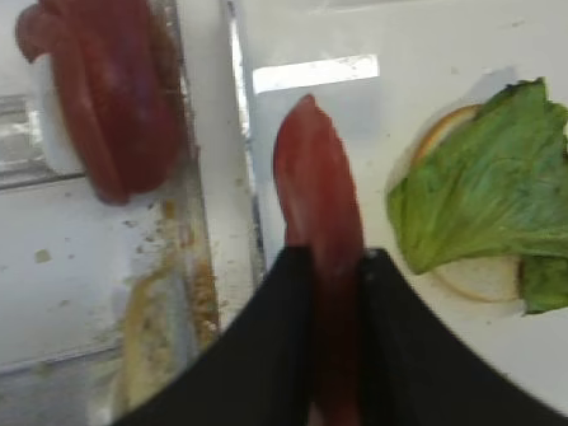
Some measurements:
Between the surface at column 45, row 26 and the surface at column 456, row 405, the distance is 18.1 cm.
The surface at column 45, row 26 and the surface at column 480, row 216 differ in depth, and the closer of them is the surface at column 45, row 26.
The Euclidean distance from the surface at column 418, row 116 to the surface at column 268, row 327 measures 21.3 cm.
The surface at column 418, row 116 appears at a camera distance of 28.3 cm.
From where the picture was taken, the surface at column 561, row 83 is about 29.7 cm away.
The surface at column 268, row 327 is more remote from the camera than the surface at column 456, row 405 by 2.1 cm.
